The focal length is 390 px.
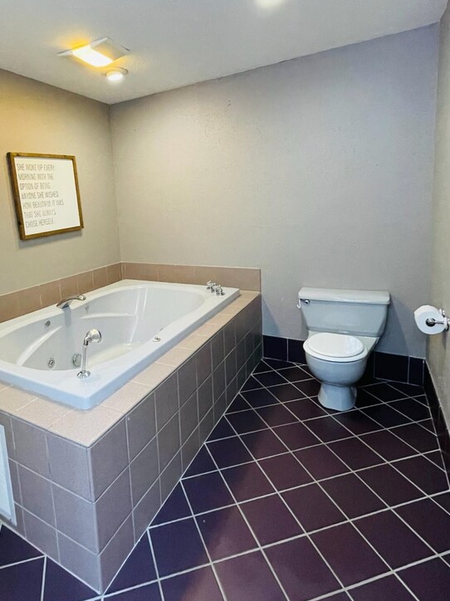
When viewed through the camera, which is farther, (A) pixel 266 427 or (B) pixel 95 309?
(B) pixel 95 309

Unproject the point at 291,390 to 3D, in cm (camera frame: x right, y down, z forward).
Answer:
(45, 61, 262)

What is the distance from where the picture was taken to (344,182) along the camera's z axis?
8.53ft

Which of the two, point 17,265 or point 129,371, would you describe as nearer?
point 129,371

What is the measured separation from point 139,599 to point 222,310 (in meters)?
1.70

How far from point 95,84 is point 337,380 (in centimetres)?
256

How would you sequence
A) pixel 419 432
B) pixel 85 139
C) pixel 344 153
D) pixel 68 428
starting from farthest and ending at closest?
1. pixel 85 139
2. pixel 344 153
3. pixel 419 432
4. pixel 68 428

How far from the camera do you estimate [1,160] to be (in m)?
2.36

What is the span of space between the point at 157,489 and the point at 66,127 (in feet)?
8.37

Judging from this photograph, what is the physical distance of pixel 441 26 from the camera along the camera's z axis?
7.15ft

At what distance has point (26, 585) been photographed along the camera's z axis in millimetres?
1291

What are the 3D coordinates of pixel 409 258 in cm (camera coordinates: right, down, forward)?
(116, -26, 251)

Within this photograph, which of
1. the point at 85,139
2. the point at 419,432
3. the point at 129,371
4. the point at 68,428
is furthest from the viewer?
the point at 85,139

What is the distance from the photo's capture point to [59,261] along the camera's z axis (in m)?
2.84

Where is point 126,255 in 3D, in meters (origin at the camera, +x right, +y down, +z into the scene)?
(-0.89, -0.40, 3.49)

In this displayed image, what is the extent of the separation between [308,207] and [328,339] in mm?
916

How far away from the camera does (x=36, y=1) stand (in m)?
1.70

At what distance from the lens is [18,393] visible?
1.52 m

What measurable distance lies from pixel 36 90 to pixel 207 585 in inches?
116

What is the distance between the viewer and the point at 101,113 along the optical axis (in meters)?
3.19

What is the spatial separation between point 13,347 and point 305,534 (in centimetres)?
180

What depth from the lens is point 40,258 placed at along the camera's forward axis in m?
2.67

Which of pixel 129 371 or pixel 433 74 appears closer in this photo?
pixel 129 371
